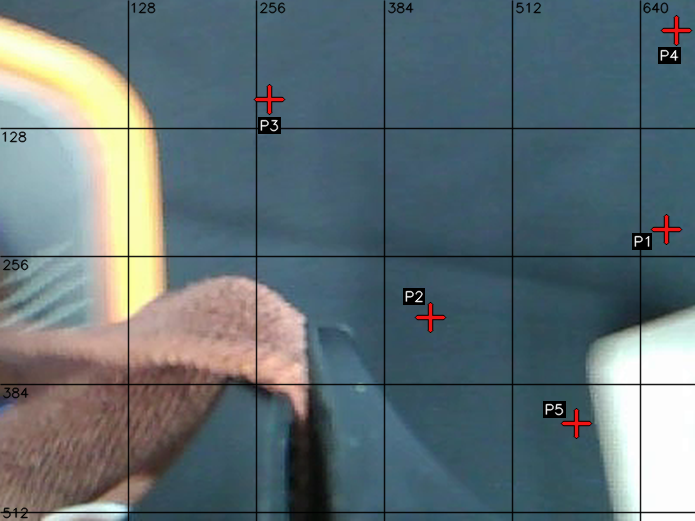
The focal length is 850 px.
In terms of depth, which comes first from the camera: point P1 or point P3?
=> point P3
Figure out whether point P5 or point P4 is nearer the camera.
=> point P5
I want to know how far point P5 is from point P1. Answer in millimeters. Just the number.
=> 248
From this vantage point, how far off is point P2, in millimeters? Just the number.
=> 659
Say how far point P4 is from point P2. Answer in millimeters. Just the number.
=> 535
